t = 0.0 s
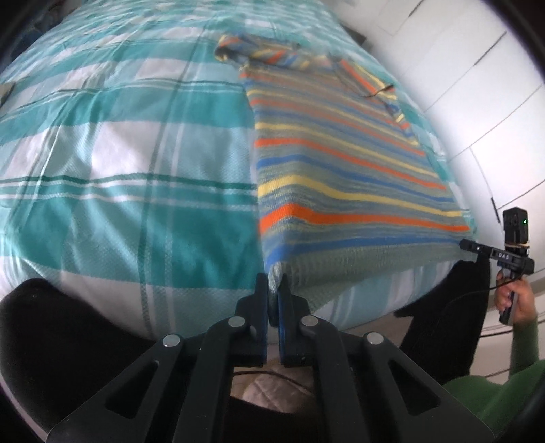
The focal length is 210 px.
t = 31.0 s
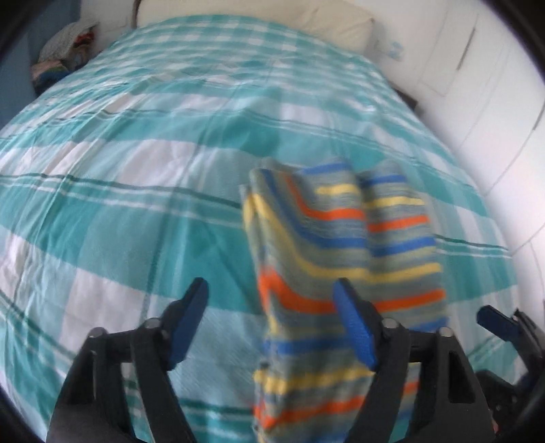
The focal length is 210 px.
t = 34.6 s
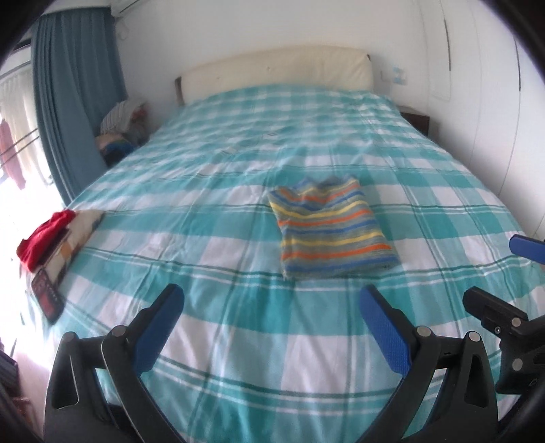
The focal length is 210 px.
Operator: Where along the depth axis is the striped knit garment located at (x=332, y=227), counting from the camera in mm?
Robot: around 348 mm
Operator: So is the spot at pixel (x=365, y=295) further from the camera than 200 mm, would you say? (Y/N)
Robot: N
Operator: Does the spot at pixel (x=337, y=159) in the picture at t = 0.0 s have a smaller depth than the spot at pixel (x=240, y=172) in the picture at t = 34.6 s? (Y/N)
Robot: Y
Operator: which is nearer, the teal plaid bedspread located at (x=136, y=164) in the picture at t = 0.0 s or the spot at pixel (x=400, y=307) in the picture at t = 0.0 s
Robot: the teal plaid bedspread located at (x=136, y=164) in the picture at t = 0.0 s
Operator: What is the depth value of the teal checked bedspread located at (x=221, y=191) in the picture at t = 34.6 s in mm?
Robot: around 524 mm
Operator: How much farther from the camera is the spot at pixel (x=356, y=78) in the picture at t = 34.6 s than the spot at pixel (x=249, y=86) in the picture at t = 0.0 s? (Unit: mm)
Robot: 983 mm
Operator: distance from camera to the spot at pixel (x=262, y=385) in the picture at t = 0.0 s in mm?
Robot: around 378 mm
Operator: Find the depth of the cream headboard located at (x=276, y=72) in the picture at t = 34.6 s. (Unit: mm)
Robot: around 1304 mm
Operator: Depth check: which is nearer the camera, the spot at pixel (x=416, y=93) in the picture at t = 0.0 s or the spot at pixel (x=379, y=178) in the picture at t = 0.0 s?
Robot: the spot at pixel (x=379, y=178) in the picture at t = 0.0 s
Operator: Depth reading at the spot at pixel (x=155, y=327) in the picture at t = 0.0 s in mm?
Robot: around 129 mm
